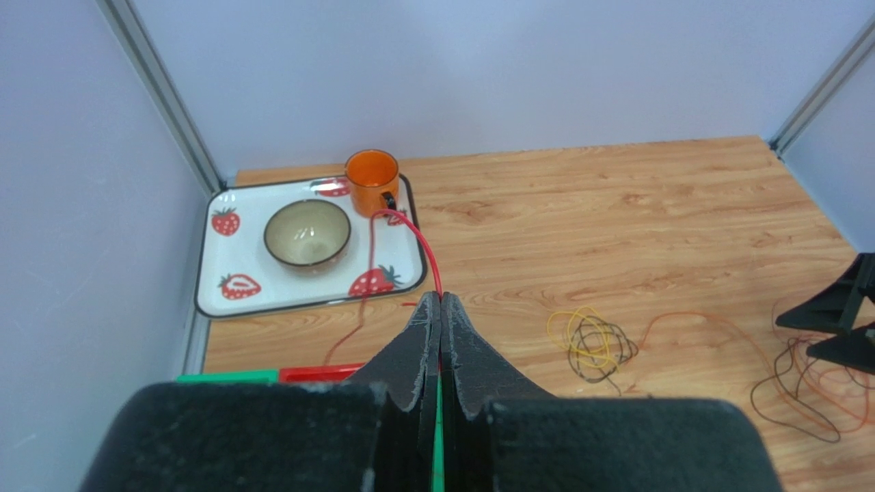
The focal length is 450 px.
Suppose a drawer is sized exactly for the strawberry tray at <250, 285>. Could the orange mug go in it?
Yes.

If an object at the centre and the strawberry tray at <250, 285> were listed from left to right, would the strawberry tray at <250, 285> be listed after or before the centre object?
Before.

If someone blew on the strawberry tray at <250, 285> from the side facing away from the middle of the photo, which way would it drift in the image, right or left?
Right.

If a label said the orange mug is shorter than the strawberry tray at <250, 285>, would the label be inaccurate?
No.

